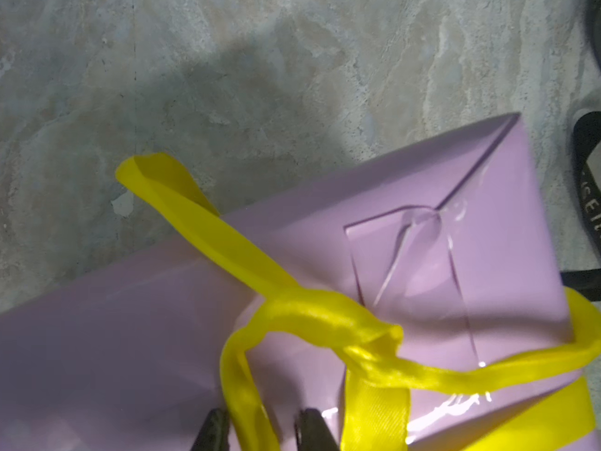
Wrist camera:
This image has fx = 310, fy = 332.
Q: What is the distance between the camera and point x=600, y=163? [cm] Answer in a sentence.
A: Point x=600, y=163 is at a depth of 27.9 centimeters.
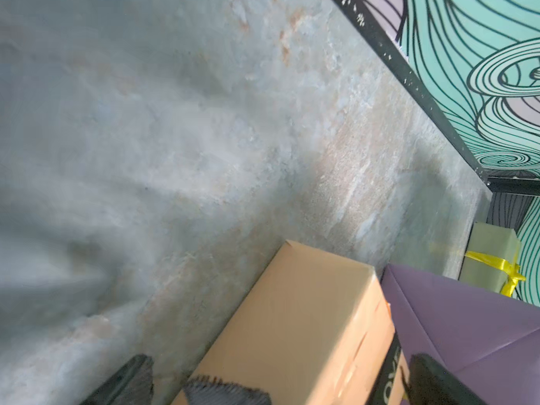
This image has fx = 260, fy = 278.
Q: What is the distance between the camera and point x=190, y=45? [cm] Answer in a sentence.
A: Point x=190, y=45 is at a depth of 11.6 centimeters.
